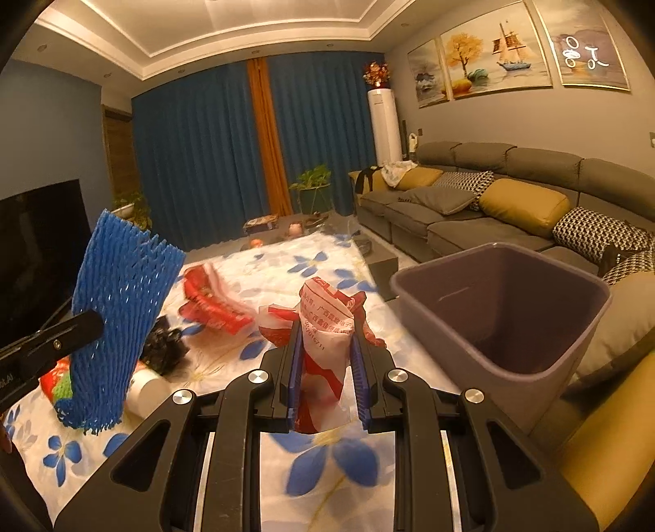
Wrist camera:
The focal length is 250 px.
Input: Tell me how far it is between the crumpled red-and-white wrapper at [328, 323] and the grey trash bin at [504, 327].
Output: 1.3 ft.
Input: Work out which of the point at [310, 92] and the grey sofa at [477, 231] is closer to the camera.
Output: The grey sofa at [477, 231].
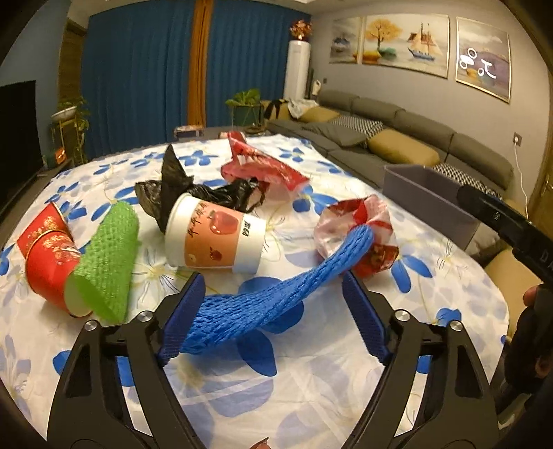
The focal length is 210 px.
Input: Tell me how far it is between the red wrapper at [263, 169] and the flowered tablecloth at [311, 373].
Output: 0.8 ft.
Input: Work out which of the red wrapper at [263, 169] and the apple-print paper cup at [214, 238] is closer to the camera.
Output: The apple-print paper cup.
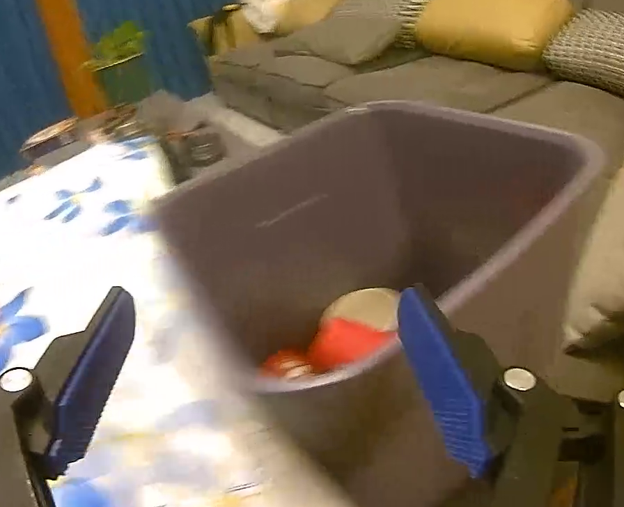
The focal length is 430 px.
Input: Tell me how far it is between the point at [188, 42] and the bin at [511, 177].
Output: 10.5 ft.
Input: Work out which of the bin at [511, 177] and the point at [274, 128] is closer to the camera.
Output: The bin at [511, 177].
